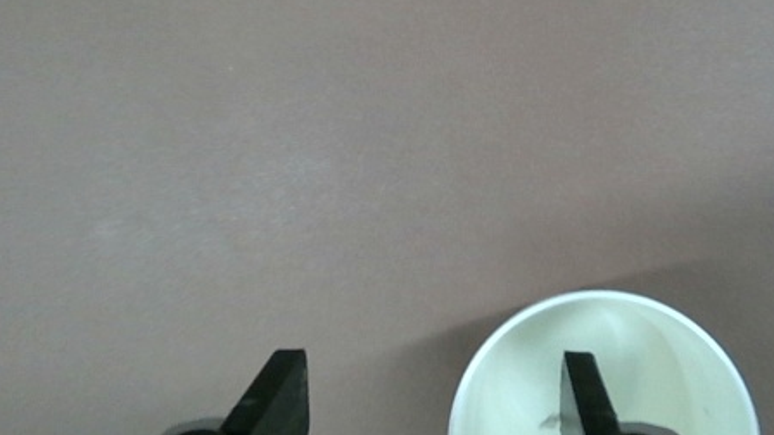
Along the gripper's pointing direction, how far is the fingertip plane from the cup located at (512,423) (cm)? No need to be exact.
Answer: 7 cm
In the image from the wrist camera, what shift lines the gripper up on the cup located at (512,423) (cm)? No need to be exact.
Answer: 2 cm to the right, 4 cm down
